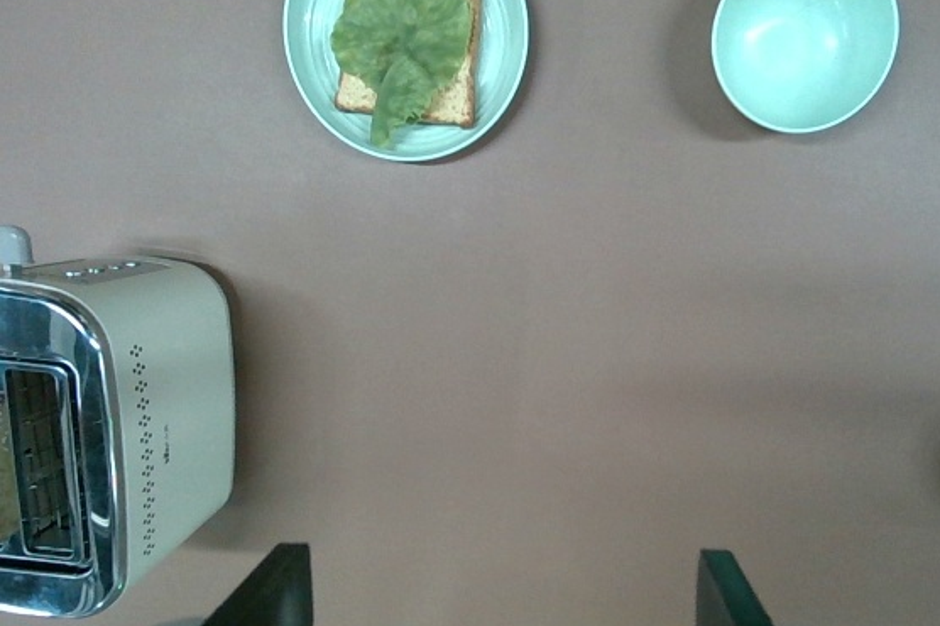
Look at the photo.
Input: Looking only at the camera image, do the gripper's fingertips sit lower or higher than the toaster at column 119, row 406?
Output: Lower.
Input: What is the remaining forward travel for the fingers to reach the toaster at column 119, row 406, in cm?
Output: Around 28.6 centimetres.
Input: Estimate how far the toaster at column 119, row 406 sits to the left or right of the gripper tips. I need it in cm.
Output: Left by 28.6 centimetres.
